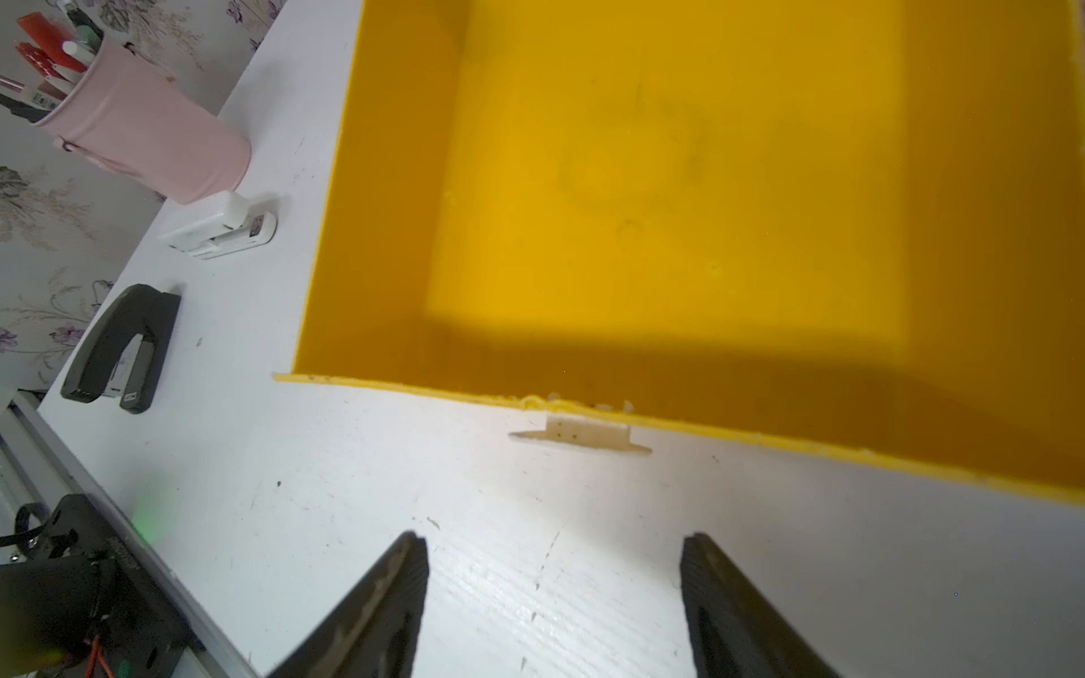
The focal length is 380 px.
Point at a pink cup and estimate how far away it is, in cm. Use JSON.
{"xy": [126, 118], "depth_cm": 31.6}
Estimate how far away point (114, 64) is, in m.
0.305
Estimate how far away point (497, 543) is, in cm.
19.6
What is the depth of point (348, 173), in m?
0.134
